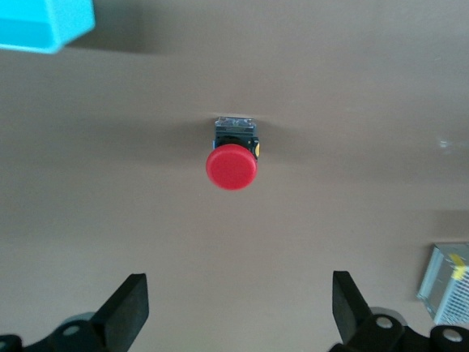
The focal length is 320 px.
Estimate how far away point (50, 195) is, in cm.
33.7
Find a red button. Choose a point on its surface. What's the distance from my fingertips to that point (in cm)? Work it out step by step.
Where the fingertips would meet: at (242, 279), depth ≈ 16.4 cm
Red button: at (231, 165), depth ≈ 24.3 cm
Forward = object depth − fingertip depth = 24.3 − 16.4 = 7.9 cm
Right of the fingertips ≈ -1.3 cm
Down from the fingertips ≈ -5.8 cm
Straight-line distance = √(forward² + right² + down²) = √(7.9² + (-1.3)² + (-5.8)²) = 9.9 cm
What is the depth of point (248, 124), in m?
0.290
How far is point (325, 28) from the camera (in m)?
0.265
